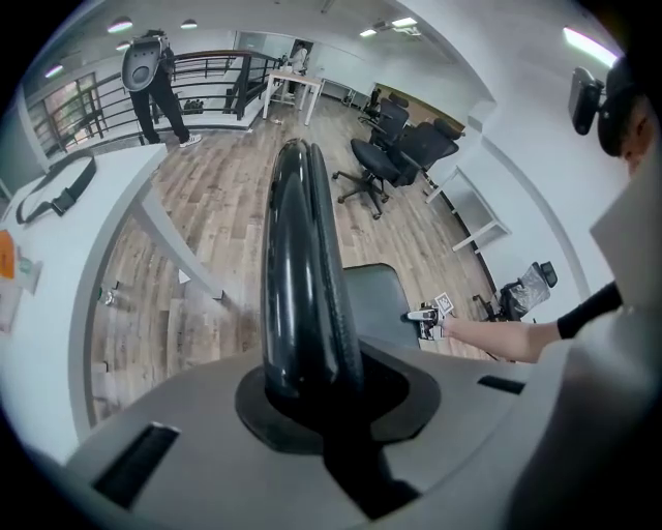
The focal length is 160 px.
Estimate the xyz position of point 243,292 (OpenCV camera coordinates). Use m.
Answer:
(-0.485, 0.179, 0.788)

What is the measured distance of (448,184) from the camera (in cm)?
259.1

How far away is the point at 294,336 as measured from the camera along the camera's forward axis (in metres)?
0.066

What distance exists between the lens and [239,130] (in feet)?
4.871

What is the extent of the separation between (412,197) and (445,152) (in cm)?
111.2

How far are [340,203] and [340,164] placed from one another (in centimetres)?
77.2

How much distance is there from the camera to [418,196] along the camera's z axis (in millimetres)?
2218

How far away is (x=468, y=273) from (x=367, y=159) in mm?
2029

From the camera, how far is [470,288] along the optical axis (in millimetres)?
1644

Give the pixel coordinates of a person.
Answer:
(155, 89)

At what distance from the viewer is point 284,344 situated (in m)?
0.065

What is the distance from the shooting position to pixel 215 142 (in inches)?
49.56

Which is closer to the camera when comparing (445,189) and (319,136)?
(319,136)

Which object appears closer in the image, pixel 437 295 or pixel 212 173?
pixel 212 173

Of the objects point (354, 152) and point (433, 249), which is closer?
point (354, 152)

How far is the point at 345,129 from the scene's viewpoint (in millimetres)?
2644

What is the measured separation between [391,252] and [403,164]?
0.765 metres

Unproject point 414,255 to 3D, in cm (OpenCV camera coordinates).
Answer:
(83.6, -5.1, 146.2)
